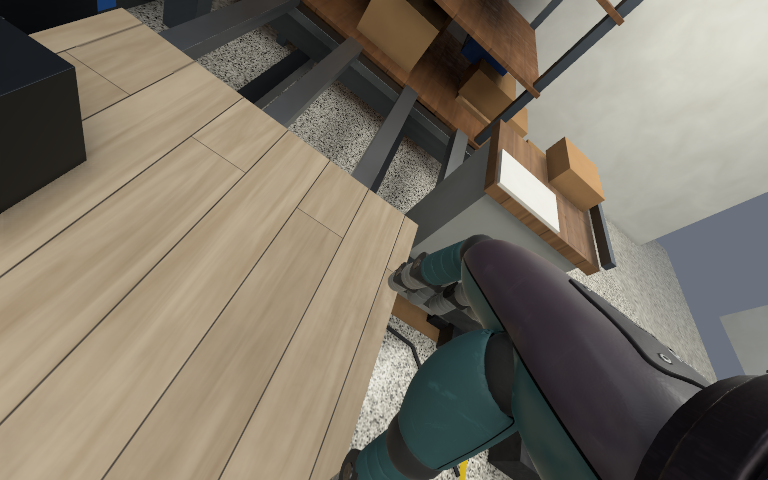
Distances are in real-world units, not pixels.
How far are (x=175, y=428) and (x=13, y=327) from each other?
10.34 inches

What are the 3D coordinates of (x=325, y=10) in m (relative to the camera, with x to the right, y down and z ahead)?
(-0.370, -1.452, 2.132)

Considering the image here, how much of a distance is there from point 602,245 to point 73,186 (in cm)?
155.8

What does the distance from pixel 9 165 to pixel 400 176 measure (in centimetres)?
204.5

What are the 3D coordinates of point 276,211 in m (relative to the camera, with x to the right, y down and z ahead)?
(-0.254, -0.067, 0.798)

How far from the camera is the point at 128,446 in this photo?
478mm

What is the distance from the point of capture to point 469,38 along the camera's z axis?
8.650 feet

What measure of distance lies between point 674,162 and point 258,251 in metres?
4.693

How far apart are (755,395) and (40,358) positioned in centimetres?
69.6

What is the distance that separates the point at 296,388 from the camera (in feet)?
2.090

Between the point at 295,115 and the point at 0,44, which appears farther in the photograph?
the point at 295,115

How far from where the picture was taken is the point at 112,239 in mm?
586

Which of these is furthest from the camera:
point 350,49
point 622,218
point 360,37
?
point 622,218

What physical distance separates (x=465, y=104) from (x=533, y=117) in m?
1.661

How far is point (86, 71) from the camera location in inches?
27.66

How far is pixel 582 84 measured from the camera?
11.345 ft

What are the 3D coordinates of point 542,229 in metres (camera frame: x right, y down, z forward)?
(0.571, -0.038, 1.213)

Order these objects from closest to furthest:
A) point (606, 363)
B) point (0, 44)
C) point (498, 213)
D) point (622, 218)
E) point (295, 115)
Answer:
1. point (606, 363)
2. point (0, 44)
3. point (498, 213)
4. point (295, 115)
5. point (622, 218)

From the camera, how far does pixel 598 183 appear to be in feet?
4.754

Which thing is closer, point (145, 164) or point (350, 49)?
point (145, 164)

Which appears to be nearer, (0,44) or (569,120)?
(0,44)

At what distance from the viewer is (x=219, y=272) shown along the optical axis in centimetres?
65.9

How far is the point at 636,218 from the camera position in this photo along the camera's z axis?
14.203 feet
